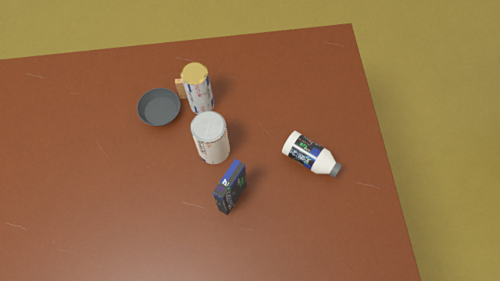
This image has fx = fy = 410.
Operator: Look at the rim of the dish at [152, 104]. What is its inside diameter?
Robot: Around 9.2 cm.
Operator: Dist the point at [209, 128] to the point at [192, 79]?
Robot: Around 10.8 cm.
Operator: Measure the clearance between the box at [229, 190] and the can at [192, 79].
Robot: Around 17.0 cm.
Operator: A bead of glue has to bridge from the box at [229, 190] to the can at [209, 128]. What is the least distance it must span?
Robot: Around 5.3 cm.
